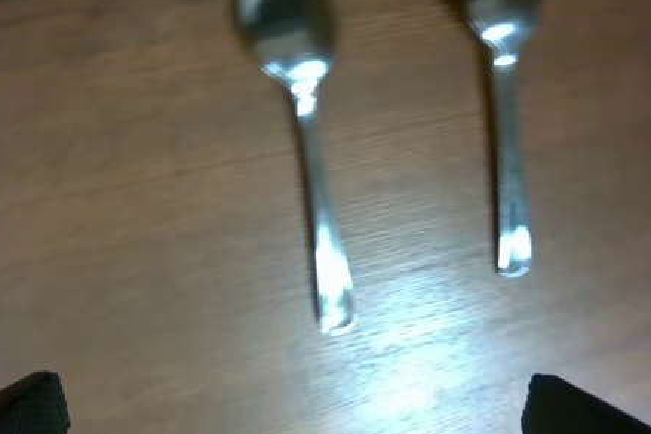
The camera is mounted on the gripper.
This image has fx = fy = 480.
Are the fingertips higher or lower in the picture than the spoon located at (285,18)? lower
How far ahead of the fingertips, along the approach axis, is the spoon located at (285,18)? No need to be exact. approx. 0.16 m
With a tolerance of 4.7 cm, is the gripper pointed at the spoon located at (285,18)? no
